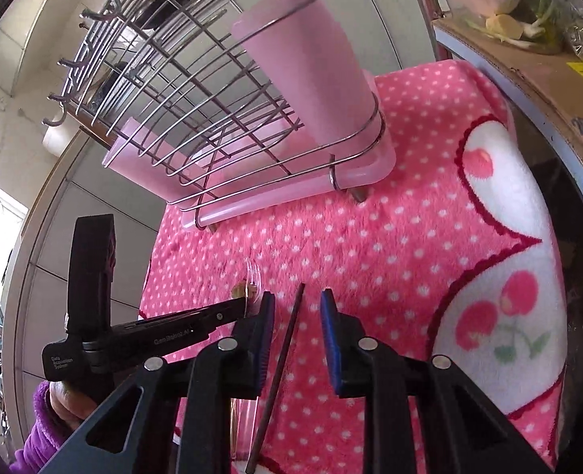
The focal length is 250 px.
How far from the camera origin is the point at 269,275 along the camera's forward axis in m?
0.23

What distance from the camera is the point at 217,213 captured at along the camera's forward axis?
0.26m

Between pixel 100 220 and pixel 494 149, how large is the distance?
30.2cm

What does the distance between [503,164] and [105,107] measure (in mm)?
1297

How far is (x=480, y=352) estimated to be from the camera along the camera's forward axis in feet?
0.36

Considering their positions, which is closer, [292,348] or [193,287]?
[292,348]

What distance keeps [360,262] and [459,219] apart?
0.09 metres

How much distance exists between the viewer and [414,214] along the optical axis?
0.578 ft

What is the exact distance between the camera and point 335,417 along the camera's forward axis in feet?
0.47

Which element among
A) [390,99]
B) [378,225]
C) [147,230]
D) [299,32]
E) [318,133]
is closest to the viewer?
[299,32]

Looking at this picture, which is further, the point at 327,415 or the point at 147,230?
the point at 147,230

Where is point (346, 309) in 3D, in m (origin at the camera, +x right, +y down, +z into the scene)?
(0.041, 0.055, 0.176)

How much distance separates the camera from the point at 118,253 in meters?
0.80

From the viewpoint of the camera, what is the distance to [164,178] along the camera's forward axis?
0.24 m

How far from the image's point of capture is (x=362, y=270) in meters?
0.18

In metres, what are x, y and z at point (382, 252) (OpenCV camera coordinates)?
(0.069, 0.012, 0.179)

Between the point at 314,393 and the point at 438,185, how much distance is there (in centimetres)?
19.2

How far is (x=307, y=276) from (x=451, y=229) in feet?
0.40

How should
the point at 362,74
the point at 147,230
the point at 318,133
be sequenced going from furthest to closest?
the point at 147,230
the point at 318,133
the point at 362,74

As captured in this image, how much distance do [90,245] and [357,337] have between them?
0.16m

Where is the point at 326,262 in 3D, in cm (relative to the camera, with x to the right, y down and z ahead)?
(2.9, 2.1, 20.3)

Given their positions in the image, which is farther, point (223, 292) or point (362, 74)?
point (223, 292)

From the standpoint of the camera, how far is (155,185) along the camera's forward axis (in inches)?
9.69
